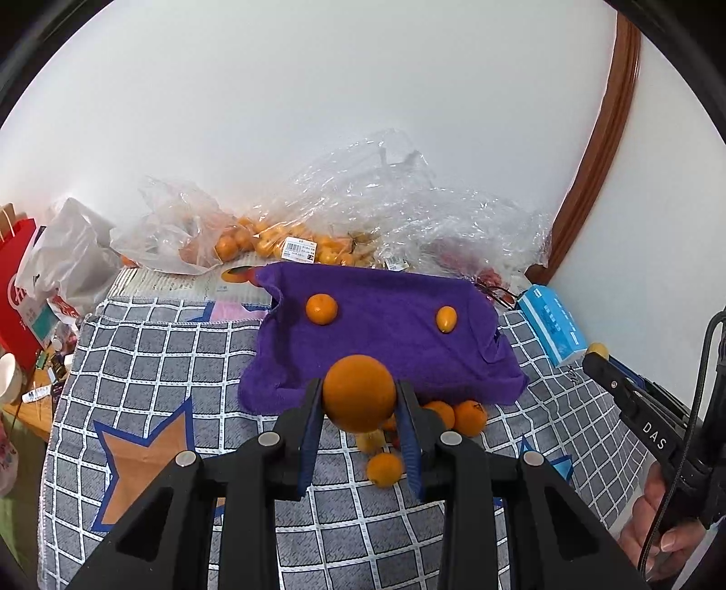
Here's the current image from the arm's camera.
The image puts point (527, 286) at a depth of 60.8 centimeters.
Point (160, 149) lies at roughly 33.2 centimeters from the camera.
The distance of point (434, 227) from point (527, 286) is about 36.0 centimeters.
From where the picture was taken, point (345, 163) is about 37.1 centimeters away.
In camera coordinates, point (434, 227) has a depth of 42.4 centimeters.
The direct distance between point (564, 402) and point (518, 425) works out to 13.0 centimeters.
